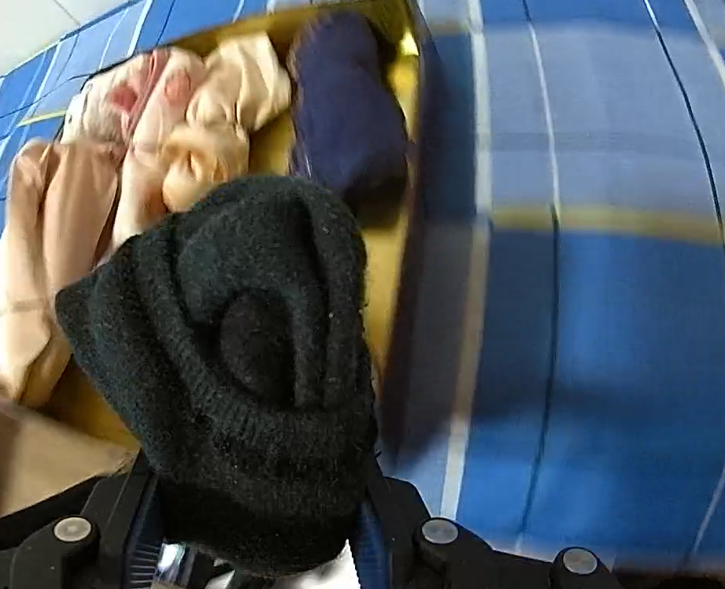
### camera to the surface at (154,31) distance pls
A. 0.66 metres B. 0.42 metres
B.

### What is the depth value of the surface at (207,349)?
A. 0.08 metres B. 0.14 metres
A.

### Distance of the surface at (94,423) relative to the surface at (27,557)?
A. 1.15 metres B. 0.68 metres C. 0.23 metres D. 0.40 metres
C.

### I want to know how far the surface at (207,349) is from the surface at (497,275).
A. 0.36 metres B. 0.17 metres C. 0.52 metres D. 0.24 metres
B.

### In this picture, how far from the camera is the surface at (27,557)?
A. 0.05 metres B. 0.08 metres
A.

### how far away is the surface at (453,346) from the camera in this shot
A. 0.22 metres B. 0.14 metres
A.

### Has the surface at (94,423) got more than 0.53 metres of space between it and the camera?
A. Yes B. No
B.

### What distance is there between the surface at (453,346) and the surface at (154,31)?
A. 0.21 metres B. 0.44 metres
B.

